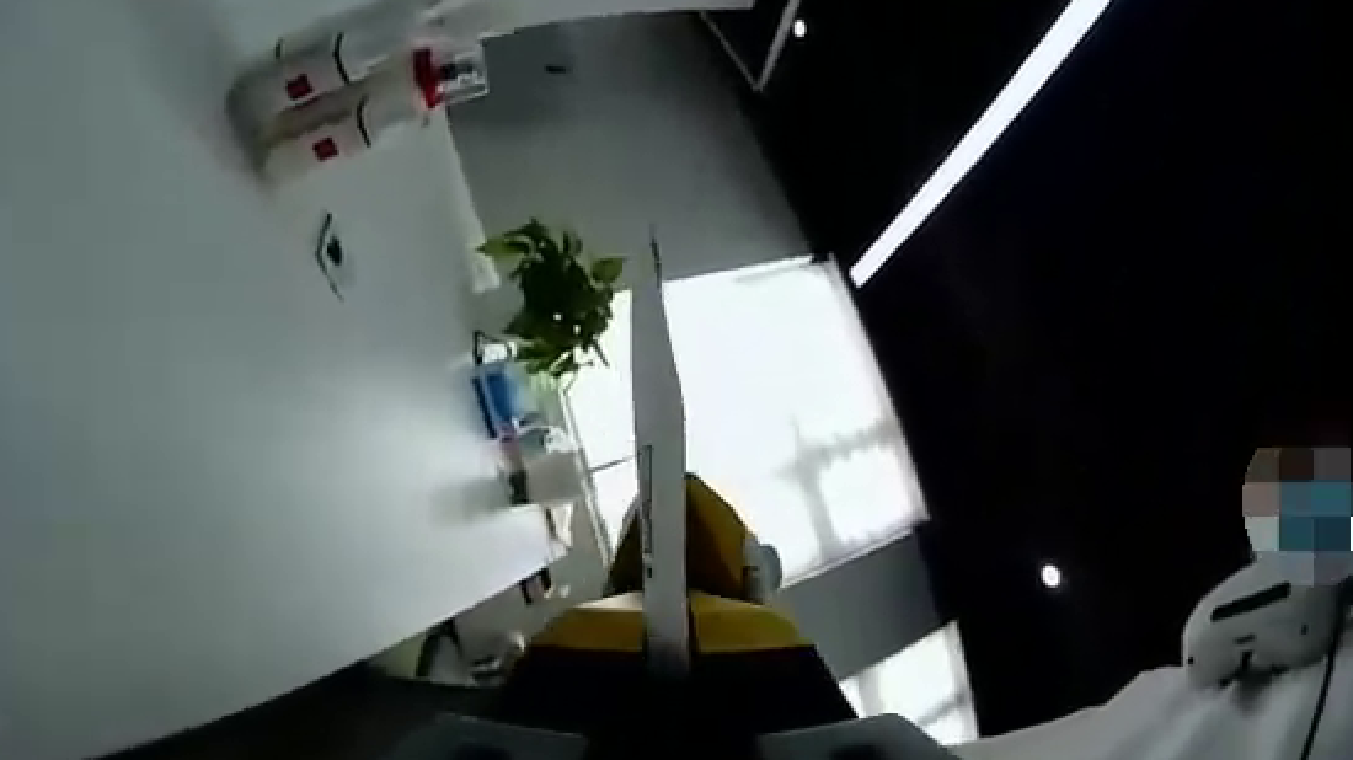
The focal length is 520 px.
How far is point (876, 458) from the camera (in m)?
2.83
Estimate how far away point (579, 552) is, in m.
2.33
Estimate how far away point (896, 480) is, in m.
2.81
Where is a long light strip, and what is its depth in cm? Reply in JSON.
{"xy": [923, 210], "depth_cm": 204.9}
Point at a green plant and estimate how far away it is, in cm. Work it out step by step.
Pixel: (557, 328)
Endpoints: (542, 224), (583, 359)
Span in pixels = sqrt((583 - 542)^2 + (359 - 224)^2) = 141 px
Physical span: about 34.7 cm
Distance from the camera = focal length * physical span / span in pixels = 520 * 34.7 / 141 = 128.0 cm
